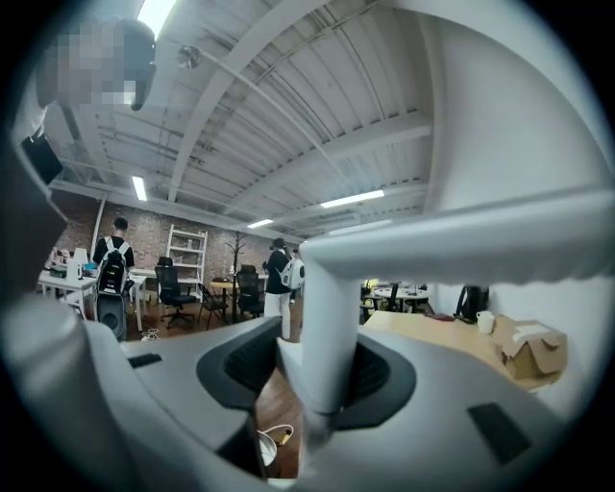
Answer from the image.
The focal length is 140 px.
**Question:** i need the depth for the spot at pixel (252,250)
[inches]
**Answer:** 203.5 inches

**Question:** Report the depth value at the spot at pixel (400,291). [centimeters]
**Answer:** 218.5 centimeters

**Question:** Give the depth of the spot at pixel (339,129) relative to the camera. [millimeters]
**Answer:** 1698 millimeters

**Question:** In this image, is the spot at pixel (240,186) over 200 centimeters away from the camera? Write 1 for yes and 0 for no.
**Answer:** 1

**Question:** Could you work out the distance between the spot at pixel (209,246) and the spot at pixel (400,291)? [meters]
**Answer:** 5.154 meters

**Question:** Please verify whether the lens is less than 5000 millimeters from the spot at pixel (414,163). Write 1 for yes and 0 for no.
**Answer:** 1

